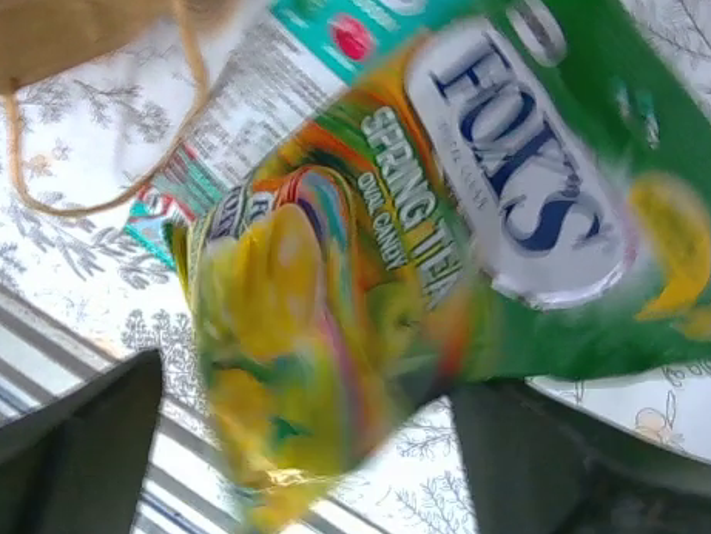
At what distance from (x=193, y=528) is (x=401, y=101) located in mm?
234

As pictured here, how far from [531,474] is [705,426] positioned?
0.155 m

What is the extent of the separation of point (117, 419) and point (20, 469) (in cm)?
3.7

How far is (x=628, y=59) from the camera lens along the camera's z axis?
197mm

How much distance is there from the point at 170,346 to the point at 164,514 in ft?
0.302

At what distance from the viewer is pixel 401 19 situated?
7.93 inches

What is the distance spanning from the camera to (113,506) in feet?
0.350

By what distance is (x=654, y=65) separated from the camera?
19.8 cm

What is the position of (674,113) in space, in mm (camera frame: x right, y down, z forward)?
(100, -48, 198)

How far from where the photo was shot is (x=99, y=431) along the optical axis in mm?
100

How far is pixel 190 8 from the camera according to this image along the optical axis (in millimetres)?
254

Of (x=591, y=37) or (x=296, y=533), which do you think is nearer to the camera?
(x=591, y=37)

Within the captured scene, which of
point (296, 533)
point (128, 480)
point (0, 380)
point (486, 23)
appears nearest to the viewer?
point (128, 480)

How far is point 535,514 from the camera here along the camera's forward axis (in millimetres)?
93

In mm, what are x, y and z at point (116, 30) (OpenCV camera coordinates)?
(-90, -89, 222)

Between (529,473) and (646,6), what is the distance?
17.2cm

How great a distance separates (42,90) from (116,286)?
0.338ft

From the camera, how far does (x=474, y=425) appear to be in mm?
128

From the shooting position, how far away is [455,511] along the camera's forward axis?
252 millimetres

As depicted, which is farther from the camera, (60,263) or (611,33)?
(60,263)

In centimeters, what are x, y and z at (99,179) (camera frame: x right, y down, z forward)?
(-12.4, -4.2, 28.3)

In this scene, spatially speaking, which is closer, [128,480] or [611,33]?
[128,480]

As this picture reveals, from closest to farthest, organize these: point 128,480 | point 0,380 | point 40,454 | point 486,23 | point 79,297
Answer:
1. point 40,454
2. point 128,480
3. point 486,23
4. point 79,297
5. point 0,380
